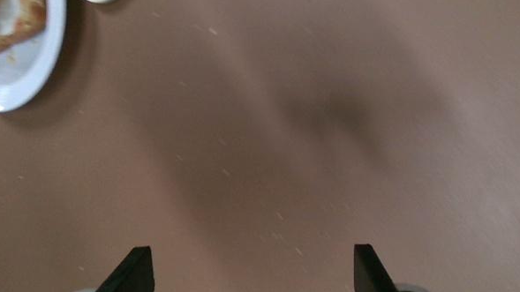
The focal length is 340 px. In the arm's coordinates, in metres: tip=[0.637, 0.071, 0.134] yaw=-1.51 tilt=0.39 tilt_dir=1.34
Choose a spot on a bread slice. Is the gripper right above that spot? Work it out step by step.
Bread slice: at (18, 16)
Where the gripper would land: (321, 193)
Error right in the picture: about -0.327 m
Error up in the picture: about 0.180 m
Picture right, in the arm's axes = (cos(yaw), sin(yaw)) = (cos(-1.51), sin(-1.51)) = (0.061, -0.998)
Picture up, in the arm's axes = (-sin(yaw), cos(yaw)) = (0.998, 0.061)
Move = error right * picture right + error up * picture up = -0.327 * (0.061, -0.998) + 0.180 * (0.998, 0.061) = (0.160, 0.337) m
New position = tip + move = (0.637, 0.071) + (0.160, 0.337) = (0.797, 0.408) m
Distance to move = sqrt(0.160^2 + 0.337^2) = 0.373 m
Lined up (within 0.02 m)? 0.373 >= 0.02, so no
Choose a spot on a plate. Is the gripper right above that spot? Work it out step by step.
Plate: at (22, 67)
Where the gripper would land: (321, 193)
Error right in the picture: about -0.355 m
Error up in the picture: about 0.129 m
Picture right, in the arm's axes = (cos(yaw), sin(yaw)) = (cos(-1.51), sin(-1.51)) = (0.061, -0.998)
Picture up, in the arm's axes = (-sin(yaw), cos(yaw)) = (0.998, 0.061)
Move = error right * picture right + error up * picture up = -0.355 * (0.061, -0.998) + 0.129 * (0.998, 0.061) = (0.107, 0.362) m
New position = tip + move = (0.637, 0.071) + (0.107, 0.362) = (0.744, 0.433) m
Distance to move = sqrt(0.107^2 + 0.362^2) = 0.377 m
Lined up (within 0.02 m)? 0.377 >= 0.02, so no
